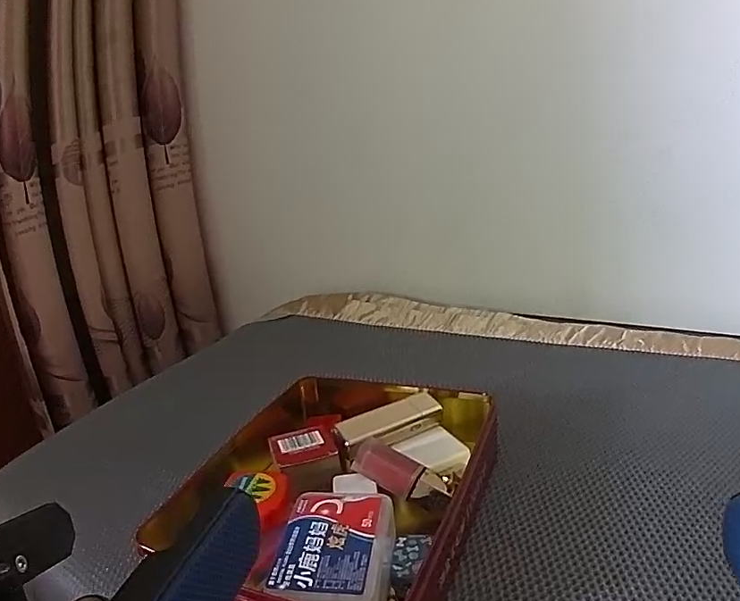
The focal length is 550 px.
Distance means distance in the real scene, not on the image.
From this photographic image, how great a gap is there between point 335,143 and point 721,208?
566mm

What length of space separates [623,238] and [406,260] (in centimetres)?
32.2

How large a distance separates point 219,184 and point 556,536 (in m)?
0.87

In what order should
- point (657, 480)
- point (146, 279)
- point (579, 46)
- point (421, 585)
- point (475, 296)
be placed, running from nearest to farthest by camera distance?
point (421, 585), point (657, 480), point (579, 46), point (475, 296), point (146, 279)

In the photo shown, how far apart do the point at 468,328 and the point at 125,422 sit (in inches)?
17.27

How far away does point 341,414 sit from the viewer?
0.49m

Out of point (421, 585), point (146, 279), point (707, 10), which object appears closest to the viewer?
point (421, 585)

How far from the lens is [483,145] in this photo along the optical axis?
71.0 cm

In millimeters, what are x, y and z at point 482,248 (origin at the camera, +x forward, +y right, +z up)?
(752, 155, 73)

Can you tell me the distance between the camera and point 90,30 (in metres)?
0.84

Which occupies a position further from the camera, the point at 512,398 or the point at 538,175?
the point at 538,175

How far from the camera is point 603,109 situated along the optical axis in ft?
2.00

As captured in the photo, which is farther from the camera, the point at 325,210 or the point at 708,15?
the point at 325,210

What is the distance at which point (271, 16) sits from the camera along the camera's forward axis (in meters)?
0.84

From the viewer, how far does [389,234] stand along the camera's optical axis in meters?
0.83

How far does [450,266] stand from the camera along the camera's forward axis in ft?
2.58

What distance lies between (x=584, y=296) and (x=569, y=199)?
5.17 inches

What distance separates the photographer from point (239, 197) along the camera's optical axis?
0.98 meters

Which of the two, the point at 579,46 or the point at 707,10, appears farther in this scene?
the point at 579,46

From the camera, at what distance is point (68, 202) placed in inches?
33.63

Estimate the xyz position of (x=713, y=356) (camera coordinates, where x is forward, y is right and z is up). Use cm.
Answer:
(53.7, 38.9, -6.2)

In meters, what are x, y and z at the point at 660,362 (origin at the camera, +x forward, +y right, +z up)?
(0.544, 0.318, -0.067)

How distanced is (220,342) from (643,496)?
0.57 m
